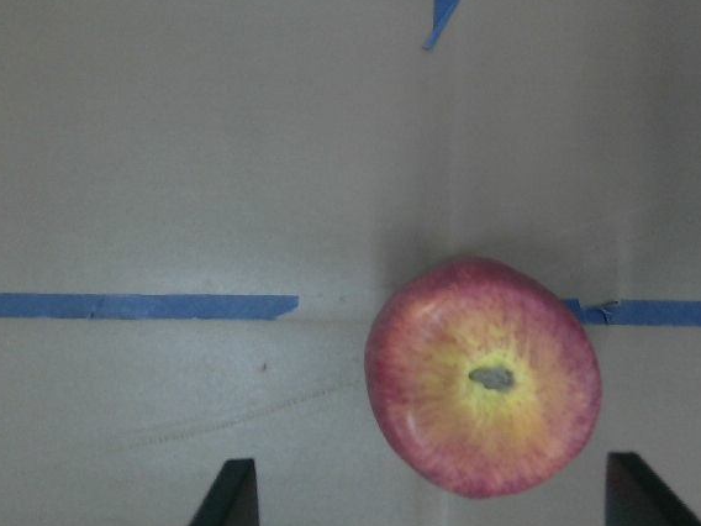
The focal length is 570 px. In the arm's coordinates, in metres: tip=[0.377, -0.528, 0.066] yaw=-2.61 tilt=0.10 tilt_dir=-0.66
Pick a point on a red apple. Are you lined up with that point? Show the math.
Red apple: pixel (481, 375)
Spot straight below the gripper: (426, 457)
Gap right in the picture ≈ 0.016 m
Gap up in the picture ≈ 0.024 m
Picture right, in the arm's axes = (cos(yaw), sin(yaw)) = (cos(-2.61), sin(-2.61)) = (-0.862, -0.507)
Picture up, in the arm's axes = (-sin(yaw), cos(yaw)) = (0.507, -0.862)
Move = gap right × picture right + gap up × picture up = 0.016 × (-0.862, -0.507) + 0.024 × (0.507, -0.862) = (-0.002, -0.029) m
New position = tip + move = (0.377, -0.528) + (-0.002, -0.029) = (0.375, -0.557) m
Length of the move = √((-0.002)² + (-0.029)²) = 0.029 m
Lined up (within 0.02 m)? 0.029 ≥ 0.02, so no
